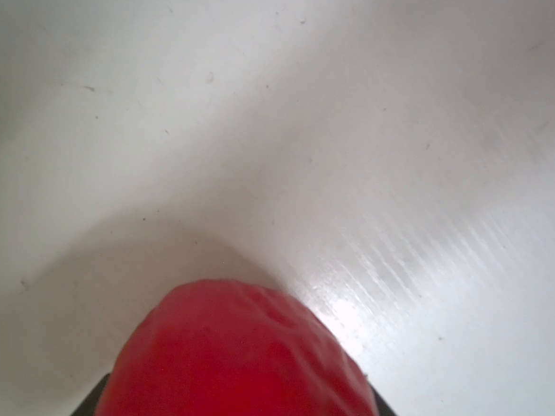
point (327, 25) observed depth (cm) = 12
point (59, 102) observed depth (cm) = 10
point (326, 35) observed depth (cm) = 12
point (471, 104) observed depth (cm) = 13
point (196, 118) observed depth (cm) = 11
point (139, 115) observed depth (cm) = 10
